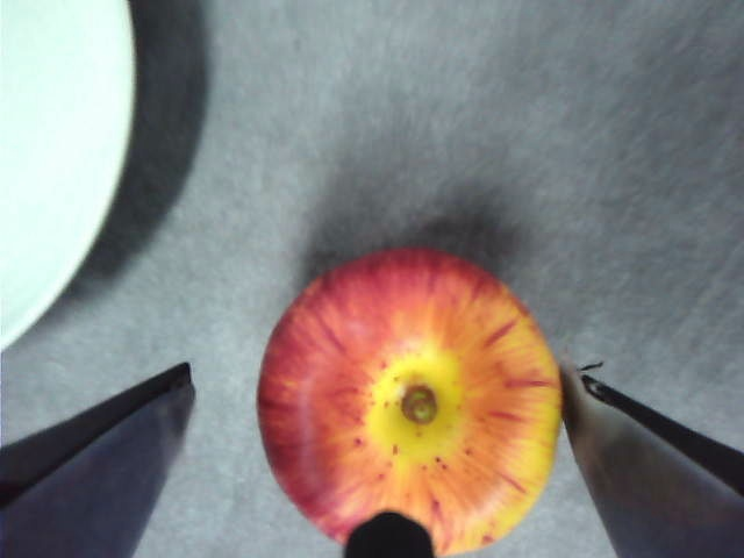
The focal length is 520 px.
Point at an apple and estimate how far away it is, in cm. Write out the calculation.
Location: (413, 400)
Edges: (260, 381), (559, 416)
Span in the image = sqrt((559 - 260)^2 + (416 - 381)^2) = 301 px
Actual span: about 6.4 cm
Distance from the camera = focal length * actual span / span in the image = 520 * 6.4 / 301 = 11.1 cm
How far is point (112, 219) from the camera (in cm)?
17.4
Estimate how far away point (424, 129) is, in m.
0.17
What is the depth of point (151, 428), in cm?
10.7
